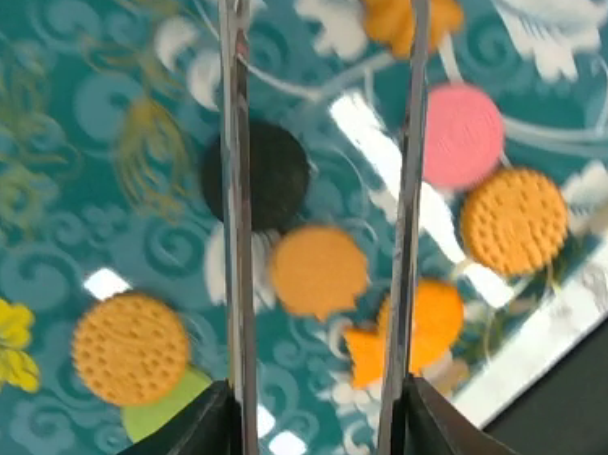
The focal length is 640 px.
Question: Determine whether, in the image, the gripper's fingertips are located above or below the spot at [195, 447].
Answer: above

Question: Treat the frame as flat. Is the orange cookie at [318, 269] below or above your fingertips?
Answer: above

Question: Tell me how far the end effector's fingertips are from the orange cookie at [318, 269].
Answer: 0.126 m

